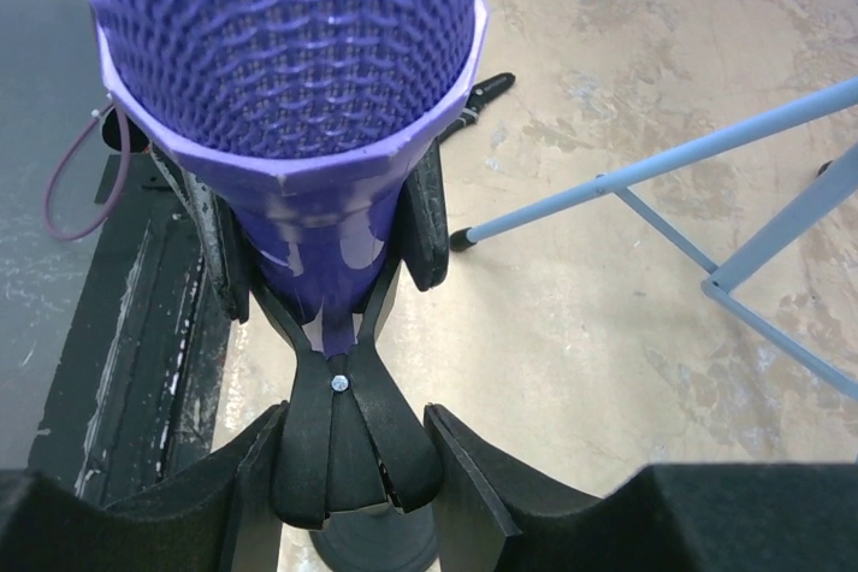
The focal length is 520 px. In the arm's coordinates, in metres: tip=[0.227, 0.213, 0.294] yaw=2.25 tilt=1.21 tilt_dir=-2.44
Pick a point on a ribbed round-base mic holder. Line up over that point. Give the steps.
Ribbed round-base mic holder: pixel (372, 541)
Spot straight below the gripper: (357, 418)
Gap right in the image ≈ -0.007 m (measured in the arm's xy plane; from this camera angle, the point appears right of the landing spot)
Gap up in the image ≈ -0.024 m
Image right, in the arm's axes = (cos(yaw), sin(yaw)) = (cos(2.25), sin(2.25)) = (-0.628, 0.778)
Image up, in the arm's axes = (-sin(yaw), cos(yaw)) = (-0.778, -0.628)
Move = gap right × image right + gap up × image up = -0.007 × (-0.628, 0.778) + (-0.024) × (-0.778, -0.628) = (0.023, 0.010) m
Target = tip + move = (0.227, 0.213) + (0.023, 0.010) = (0.250, 0.223) m
Distance to move = √(0.023² + 0.010²) = 0.025 m
Lined up before moving (within 0.02 m)? 0.025 ≥ 0.02, so no
